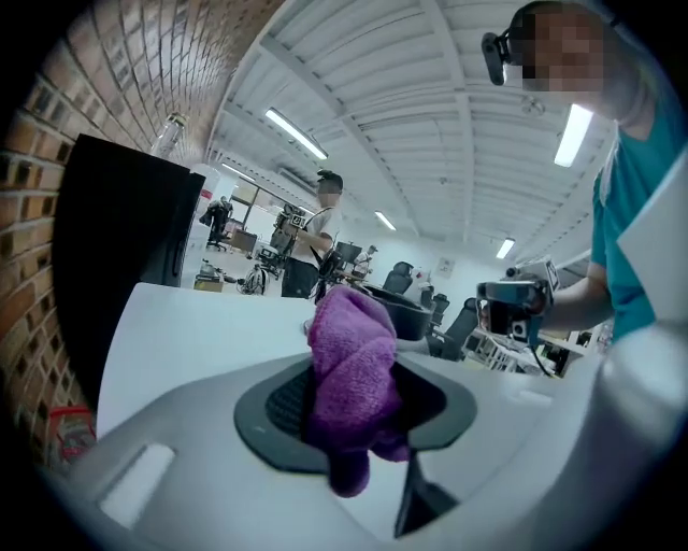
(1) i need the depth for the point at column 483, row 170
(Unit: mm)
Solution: 1663 mm
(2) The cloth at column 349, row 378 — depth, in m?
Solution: 0.076 m
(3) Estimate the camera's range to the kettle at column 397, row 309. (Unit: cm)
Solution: 14.8 cm
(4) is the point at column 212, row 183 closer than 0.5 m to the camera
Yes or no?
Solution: no
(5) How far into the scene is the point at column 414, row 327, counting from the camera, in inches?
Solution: 5.9 in
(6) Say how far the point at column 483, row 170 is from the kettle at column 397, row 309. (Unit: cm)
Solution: 281.7 cm
